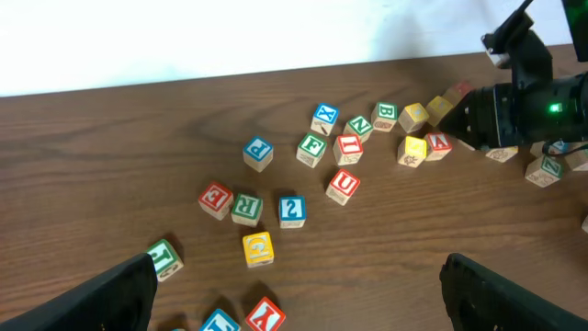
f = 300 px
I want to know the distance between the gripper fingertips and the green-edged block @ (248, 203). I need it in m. 0.265m
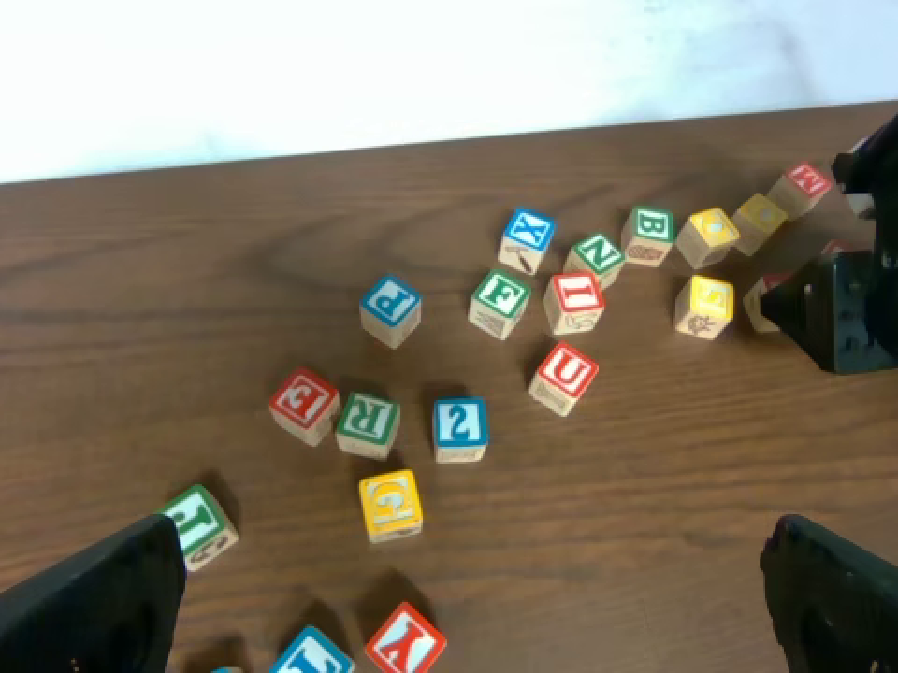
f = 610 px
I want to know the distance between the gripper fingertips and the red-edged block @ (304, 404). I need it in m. 0.272m
